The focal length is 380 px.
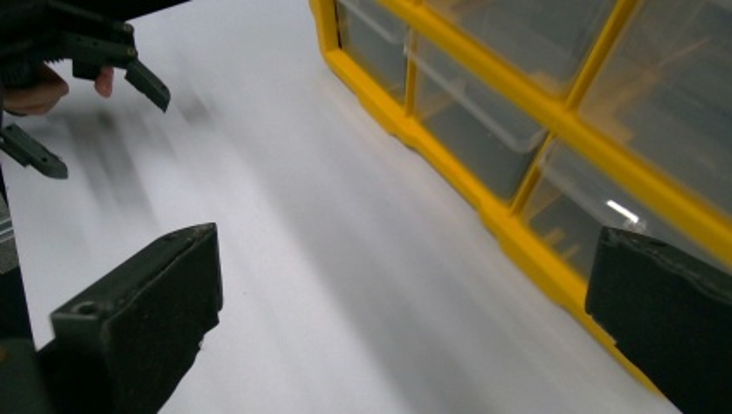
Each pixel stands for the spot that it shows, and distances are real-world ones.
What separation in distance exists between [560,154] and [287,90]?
273mm

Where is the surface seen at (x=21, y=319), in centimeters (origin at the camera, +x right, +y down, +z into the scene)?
(-28.6, 9.4, 31.1)

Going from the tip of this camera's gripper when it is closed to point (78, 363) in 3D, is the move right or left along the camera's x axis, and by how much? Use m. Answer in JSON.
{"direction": "left", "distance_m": 0.050}

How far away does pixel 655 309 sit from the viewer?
0.072 m

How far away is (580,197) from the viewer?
0.621 ft

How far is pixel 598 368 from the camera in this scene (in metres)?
0.232

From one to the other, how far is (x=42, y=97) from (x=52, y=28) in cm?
6.4

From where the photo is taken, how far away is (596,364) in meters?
0.233

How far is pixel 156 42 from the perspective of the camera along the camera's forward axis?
43.2cm

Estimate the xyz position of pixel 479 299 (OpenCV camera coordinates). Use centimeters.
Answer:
(7.9, 6.3, 25.8)

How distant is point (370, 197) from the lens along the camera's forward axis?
0.306 meters

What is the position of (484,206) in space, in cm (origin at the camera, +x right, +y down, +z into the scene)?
(8.7, -0.1, 27.0)

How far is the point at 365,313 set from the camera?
0.255 m

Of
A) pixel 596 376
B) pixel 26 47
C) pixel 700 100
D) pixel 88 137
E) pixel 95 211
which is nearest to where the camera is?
pixel 700 100

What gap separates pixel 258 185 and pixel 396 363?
0.179 m

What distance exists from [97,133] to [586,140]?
1.314 ft

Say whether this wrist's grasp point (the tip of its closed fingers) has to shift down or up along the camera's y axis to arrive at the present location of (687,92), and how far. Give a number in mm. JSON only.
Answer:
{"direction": "up", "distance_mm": 52}

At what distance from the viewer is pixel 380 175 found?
31.8 cm

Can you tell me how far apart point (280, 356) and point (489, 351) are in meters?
0.134

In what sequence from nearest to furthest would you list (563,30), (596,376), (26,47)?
(563,30) < (596,376) < (26,47)

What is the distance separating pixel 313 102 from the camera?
0.368 m

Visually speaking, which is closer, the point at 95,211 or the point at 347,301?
the point at 347,301

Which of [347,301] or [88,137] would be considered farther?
[88,137]

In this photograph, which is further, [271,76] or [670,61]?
[271,76]

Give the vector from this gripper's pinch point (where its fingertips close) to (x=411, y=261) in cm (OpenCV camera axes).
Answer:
(2.6, 3.1, 16.2)

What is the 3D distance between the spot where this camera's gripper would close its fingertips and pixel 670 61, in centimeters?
12.7

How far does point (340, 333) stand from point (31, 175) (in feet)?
1.014
